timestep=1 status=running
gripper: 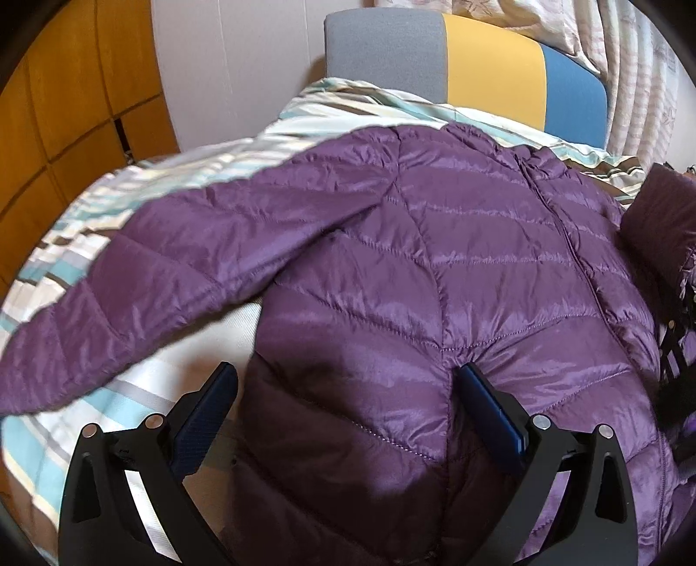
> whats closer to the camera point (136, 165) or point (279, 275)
point (279, 275)
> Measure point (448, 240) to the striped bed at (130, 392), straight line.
213 mm
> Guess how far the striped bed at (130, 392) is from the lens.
108 mm
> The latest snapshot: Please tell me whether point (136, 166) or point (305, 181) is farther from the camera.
point (136, 166)
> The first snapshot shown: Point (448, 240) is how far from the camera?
157 mm
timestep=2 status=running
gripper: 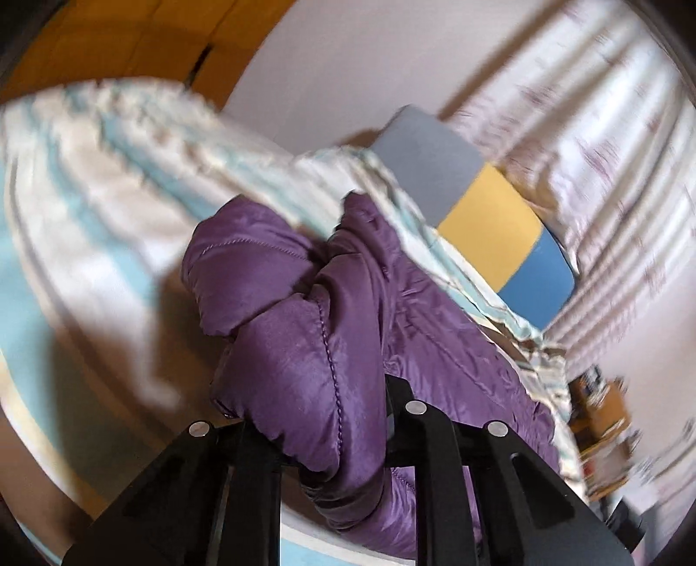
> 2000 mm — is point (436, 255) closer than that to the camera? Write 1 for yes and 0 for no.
1
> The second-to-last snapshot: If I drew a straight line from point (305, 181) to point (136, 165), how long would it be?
458 mm
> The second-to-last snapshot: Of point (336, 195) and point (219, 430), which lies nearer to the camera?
point (219, 430)
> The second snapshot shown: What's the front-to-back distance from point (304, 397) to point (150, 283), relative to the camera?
81 mm
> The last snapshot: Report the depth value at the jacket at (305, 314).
87 mm
